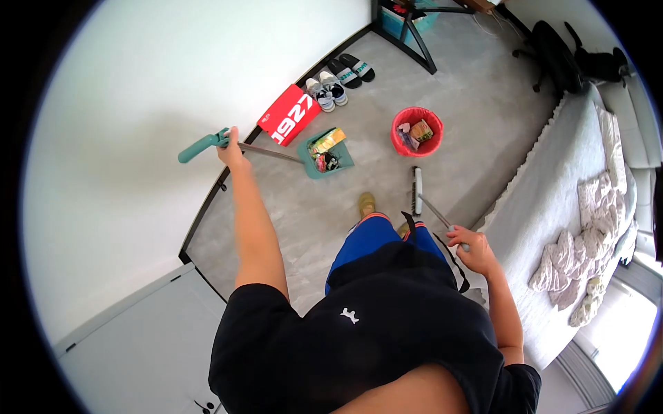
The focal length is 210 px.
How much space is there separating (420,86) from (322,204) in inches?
39.48

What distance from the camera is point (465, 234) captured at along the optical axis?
0.399m

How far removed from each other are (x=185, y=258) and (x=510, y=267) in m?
2.369

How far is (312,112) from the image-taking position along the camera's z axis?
1161mm

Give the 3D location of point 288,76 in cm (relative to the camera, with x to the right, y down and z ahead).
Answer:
(-37.2, -89.2, 110.8)

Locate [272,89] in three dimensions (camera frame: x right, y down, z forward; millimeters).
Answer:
(-478, -804, 1123)

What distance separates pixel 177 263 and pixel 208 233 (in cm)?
53.5

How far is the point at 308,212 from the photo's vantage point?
1.343 metres

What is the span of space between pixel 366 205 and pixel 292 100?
79.2 cm

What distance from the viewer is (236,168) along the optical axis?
0.410 m

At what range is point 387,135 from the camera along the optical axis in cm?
120.9

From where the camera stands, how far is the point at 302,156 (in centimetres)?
115.2

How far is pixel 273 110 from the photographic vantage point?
3.746 feet

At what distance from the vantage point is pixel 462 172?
1.214m

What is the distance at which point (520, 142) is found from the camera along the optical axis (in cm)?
110.5

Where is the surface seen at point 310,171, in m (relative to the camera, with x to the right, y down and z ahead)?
(-0.215, -0.259, 1.239)

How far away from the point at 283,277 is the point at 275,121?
3.627ft
